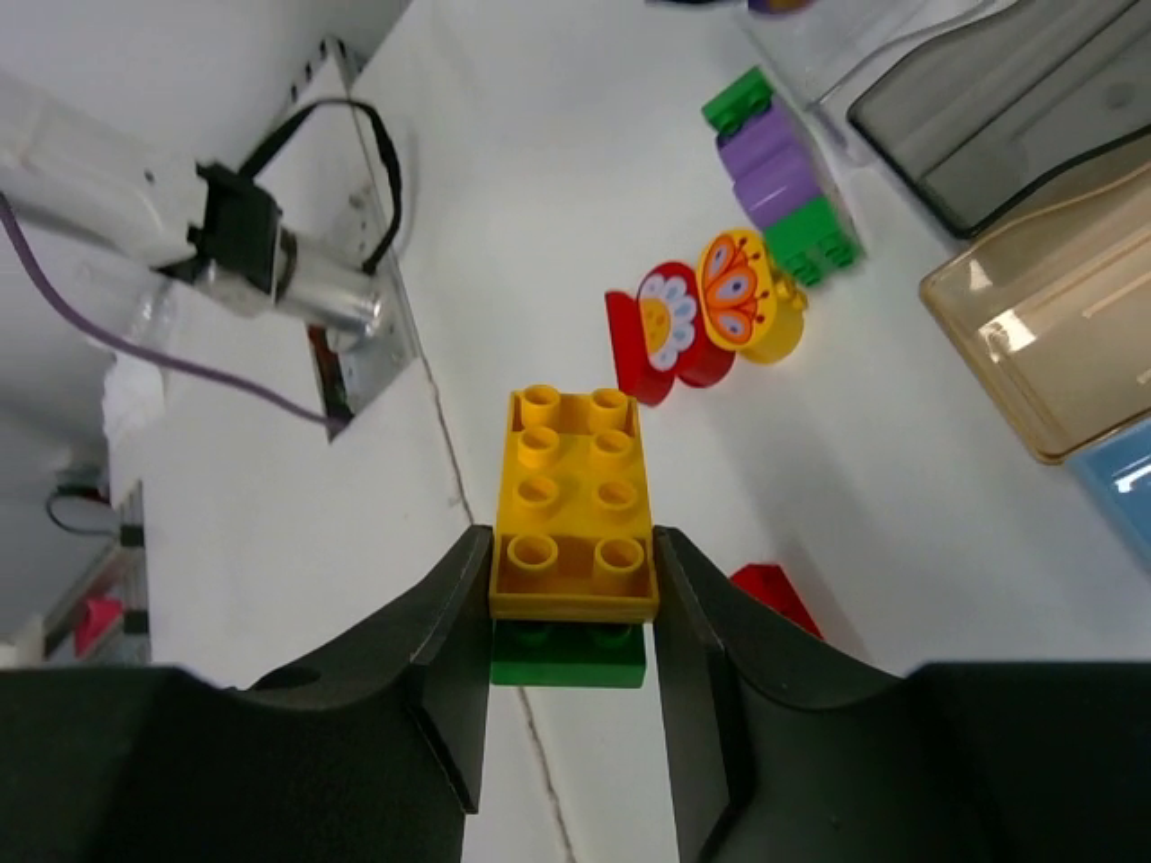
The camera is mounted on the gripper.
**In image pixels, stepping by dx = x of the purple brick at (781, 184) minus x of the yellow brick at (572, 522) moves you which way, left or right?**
right

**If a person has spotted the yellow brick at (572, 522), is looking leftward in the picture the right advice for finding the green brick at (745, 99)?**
no

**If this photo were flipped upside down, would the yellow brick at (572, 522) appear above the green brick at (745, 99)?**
yes

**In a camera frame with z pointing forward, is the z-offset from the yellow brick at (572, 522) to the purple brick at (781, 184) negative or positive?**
positive

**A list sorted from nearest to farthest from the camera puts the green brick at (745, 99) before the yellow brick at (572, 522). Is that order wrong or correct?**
wrong

